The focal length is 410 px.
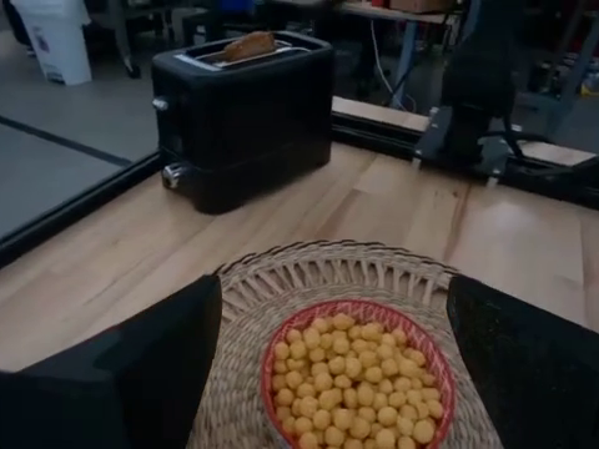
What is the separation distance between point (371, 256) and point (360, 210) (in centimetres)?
9.3

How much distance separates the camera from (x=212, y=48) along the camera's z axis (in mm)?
496

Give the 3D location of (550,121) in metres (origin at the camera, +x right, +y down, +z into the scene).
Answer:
(1.504, -0.615, 2.381)

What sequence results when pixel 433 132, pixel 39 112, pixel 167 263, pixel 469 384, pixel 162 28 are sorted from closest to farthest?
pixel 469 384 < pixel 167 263 < pixel 433 132 < pixel 39 112 < pixel 162 28

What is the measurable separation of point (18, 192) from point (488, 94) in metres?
2.21

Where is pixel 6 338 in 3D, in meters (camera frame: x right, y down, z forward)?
(-0.243, 0.095, 0.335)

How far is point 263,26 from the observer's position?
2.95 metres

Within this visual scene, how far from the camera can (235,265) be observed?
0.41 m

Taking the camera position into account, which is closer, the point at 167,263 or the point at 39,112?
the point at 167,263

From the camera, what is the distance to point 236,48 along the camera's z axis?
1.569ft

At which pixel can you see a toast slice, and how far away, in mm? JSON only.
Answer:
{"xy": [248, 46], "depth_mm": 488}

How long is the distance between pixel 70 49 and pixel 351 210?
348.0cm

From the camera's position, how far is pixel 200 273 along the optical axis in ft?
1.33

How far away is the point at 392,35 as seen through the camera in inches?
120.49

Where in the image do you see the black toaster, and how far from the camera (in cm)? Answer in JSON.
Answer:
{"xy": [241, 114], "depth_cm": 44.6}

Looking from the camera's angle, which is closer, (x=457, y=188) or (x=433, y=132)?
(x=457, y=188)

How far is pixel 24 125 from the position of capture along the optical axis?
8.542 feet

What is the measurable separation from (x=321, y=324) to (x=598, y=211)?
0.46 m

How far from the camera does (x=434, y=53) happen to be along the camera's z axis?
127.02 inches
